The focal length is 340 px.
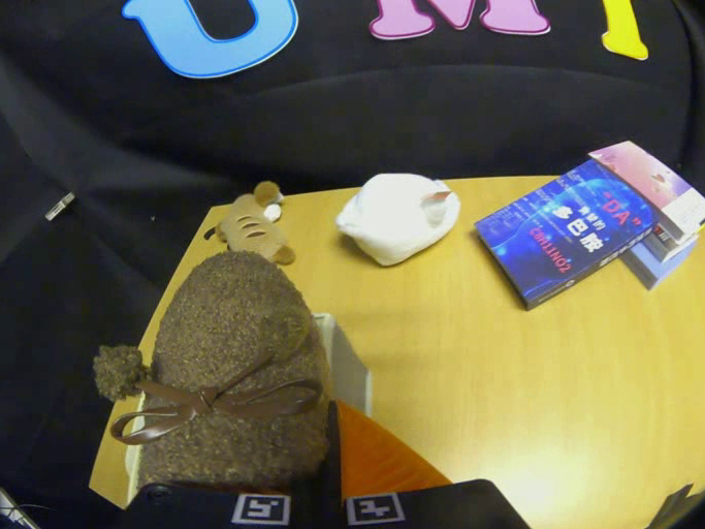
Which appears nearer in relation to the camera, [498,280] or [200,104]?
[498,280]

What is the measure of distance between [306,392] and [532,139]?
73.8cm

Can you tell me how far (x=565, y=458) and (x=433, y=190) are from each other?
455 millimetres

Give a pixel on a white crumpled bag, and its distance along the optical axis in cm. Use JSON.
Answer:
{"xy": [396, 218], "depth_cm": 47.1}

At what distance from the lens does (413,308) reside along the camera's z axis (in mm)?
476

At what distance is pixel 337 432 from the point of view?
0.372 feet

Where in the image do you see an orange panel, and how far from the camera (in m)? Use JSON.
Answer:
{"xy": [382, 458], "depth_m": 0.097}

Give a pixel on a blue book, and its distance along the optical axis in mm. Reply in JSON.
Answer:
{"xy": [568, 240], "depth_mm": 413}

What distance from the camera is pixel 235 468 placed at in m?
0.085

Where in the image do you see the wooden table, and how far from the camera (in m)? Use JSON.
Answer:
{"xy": [529, 379], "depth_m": 0.359}

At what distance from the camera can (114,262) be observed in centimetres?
83.3

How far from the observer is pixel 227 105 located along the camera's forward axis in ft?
2.014

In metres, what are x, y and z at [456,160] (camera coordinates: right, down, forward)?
(0.231, -0.259, 0.687)

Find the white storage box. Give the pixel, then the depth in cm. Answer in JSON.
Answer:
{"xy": [350, 367], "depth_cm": 33.2}

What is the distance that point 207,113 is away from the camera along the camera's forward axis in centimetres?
62.7

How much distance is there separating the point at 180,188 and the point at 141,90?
13.28 inches

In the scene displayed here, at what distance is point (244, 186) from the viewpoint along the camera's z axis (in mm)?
808

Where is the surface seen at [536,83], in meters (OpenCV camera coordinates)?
(0.374, -0.408, 0.505)

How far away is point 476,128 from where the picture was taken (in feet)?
2.023

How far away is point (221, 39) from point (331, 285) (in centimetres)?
58.2

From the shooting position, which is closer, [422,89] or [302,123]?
[422,89]

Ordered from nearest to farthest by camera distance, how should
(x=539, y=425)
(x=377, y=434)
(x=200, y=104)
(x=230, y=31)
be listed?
(x=377, y=434)
(x=539, y=425)
(x=230, y=31)
(x=200, y=104)

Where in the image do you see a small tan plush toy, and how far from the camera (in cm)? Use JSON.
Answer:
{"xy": [252, 227], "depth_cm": 59.3}
